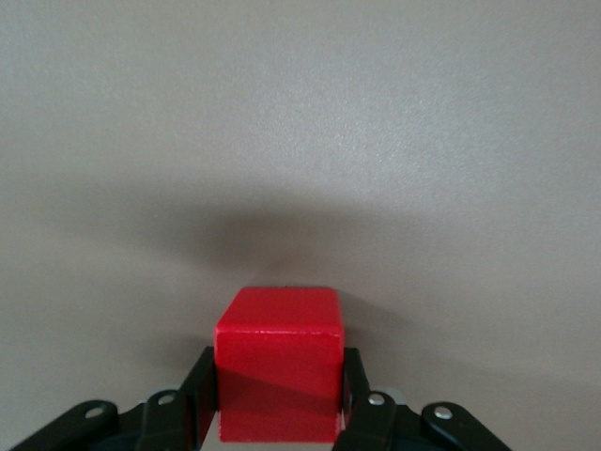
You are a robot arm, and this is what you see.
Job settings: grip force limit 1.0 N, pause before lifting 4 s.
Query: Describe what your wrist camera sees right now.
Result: A red block sits between two black gripper fingers with silver-coloured screws or pins. Behind it is a plain, pale grey surface with soft shadows and a faint patch of glare.
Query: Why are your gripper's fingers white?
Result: They aren't white; they're black.
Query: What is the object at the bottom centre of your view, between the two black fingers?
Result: It is a red block shaped like a cube.
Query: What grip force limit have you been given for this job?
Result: The grip force limit is 1.0 N.
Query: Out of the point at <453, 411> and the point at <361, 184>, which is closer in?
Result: The point at <453, 411>.
